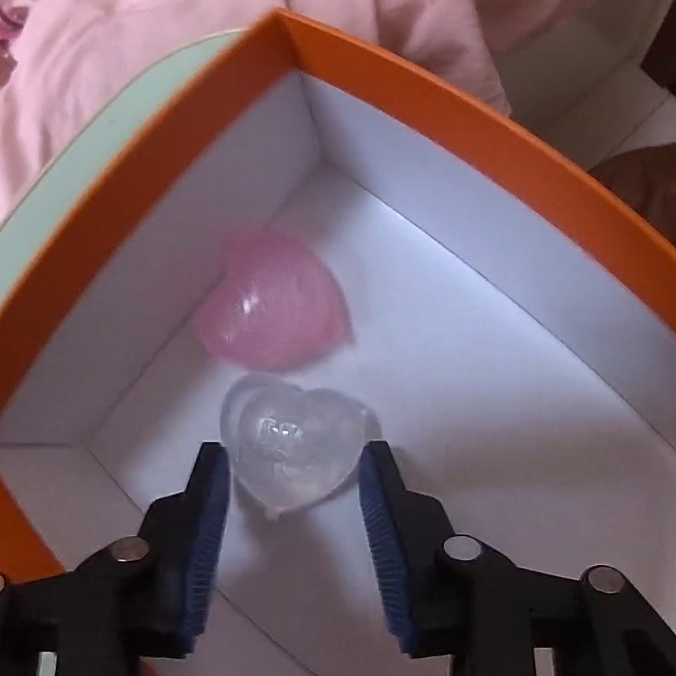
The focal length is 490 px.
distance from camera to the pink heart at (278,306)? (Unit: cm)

12.9

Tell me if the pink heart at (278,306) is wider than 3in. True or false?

false

